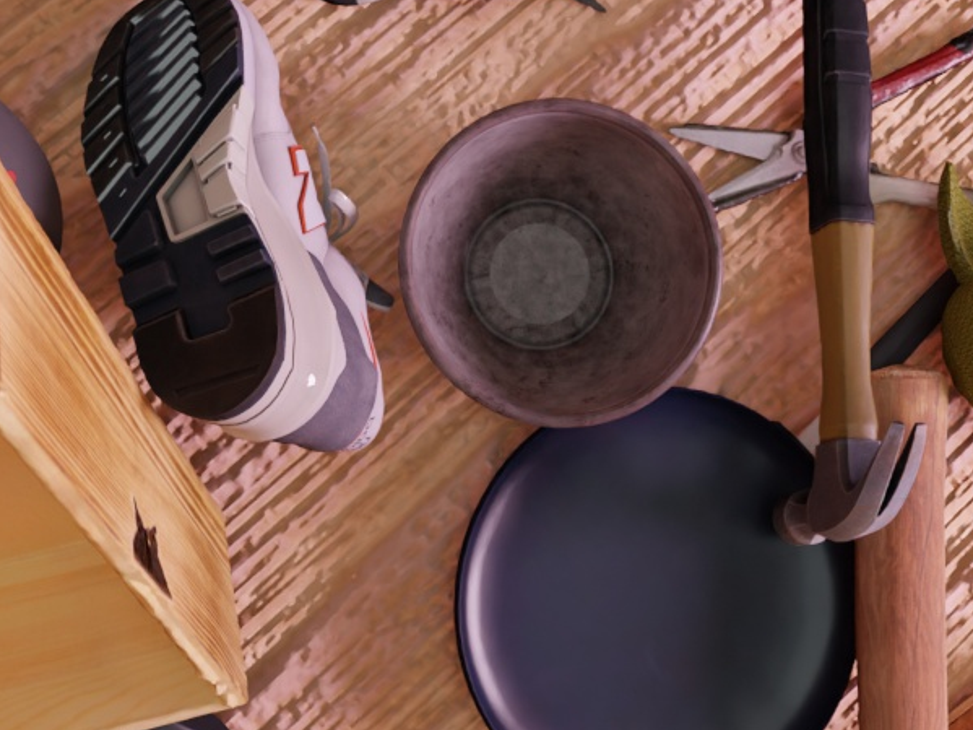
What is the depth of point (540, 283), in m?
0.651
